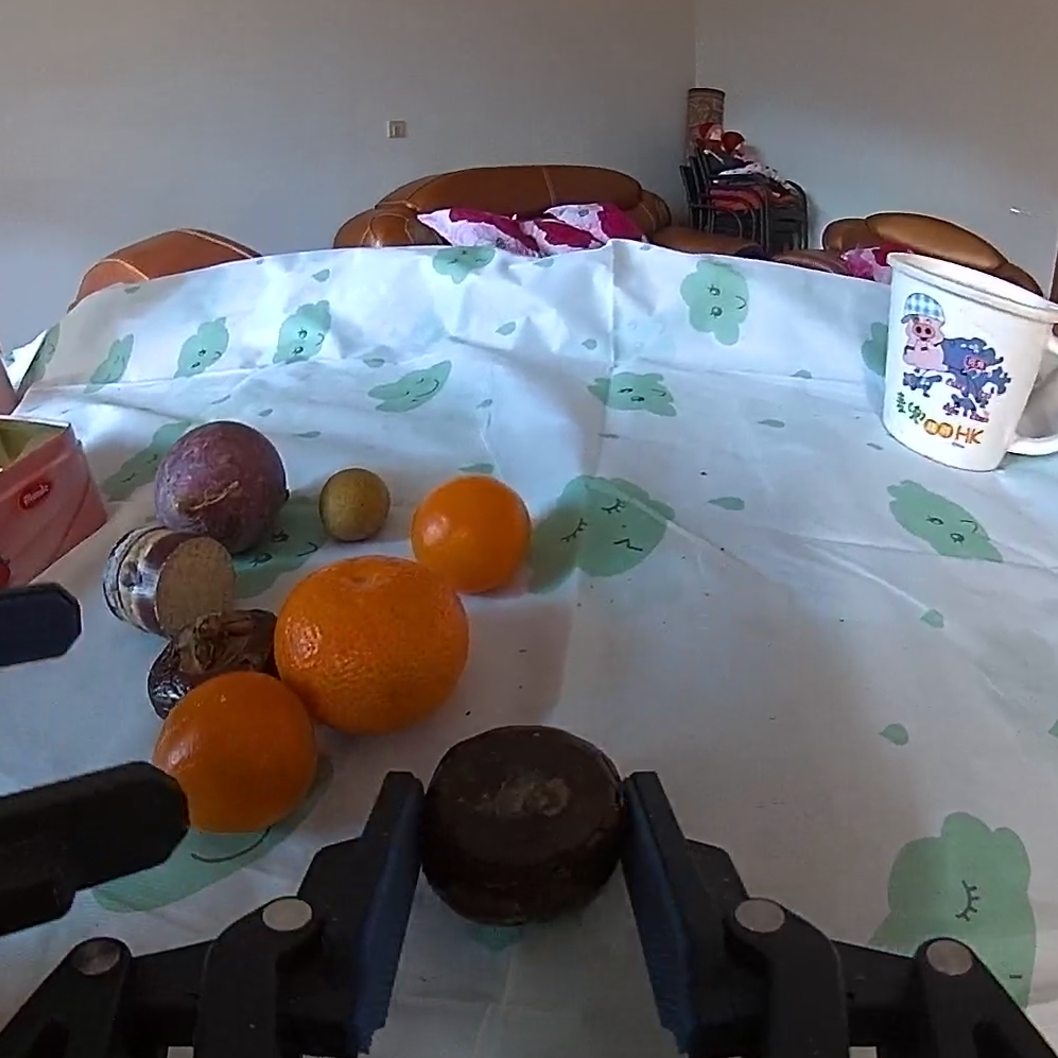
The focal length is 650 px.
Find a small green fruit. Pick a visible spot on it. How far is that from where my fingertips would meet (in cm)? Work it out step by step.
Where the fingertips would meet: at (521, 802), depth ≈ 12.9 cm
Small green fruit: at (356, 505), depth ≈ 21.4 cm
Ahead = object depth - fingertip depth = 21.4 - 12.9 = 8.5 cm
Right of the fingertips ≈ -5.5 cm
Down from the fingertips ≈ -7.6 cm
Total distance = √(ahead² + right² + down²) = √(8.5² + (-5.5)² + (-7.6)²) = 12.7 cm
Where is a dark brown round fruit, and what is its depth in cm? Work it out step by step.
Pixel: (525, 827)
Opposite edges: (422, 825), (625, 825)
Size in the image = 625 - 422 = 203 px
True size ≈ 3.5 cm
Distance = focal length · true size / size in the image = 650 · 3.5 / 203 = 11.2 cm
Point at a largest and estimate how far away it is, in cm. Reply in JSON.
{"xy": [370, 640], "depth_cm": 13.8}
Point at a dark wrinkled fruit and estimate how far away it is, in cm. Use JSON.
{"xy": [212, 657], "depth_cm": 14.9}
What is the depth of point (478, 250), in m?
0.398
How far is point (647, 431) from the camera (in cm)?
28.3
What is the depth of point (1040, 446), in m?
0.246
